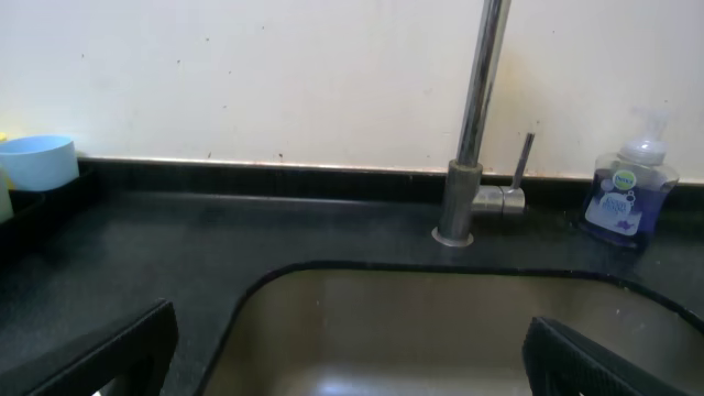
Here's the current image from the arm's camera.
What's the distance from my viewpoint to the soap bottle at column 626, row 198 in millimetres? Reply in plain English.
In camera coordinates, the soap bottle at column 626, row 198 has a depth of 412 mm.

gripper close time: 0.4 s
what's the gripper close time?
0.4 s

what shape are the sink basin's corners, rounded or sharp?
rounded

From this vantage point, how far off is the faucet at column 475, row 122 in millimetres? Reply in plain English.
From the viewpoint of this photo, the faucet at column 475, row 122 is 360 mm away.

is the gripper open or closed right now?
open

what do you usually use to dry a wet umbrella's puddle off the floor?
a mop

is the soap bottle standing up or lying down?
The soap bottle is standing upright.

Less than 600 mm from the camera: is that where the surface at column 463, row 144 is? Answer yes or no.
Yes

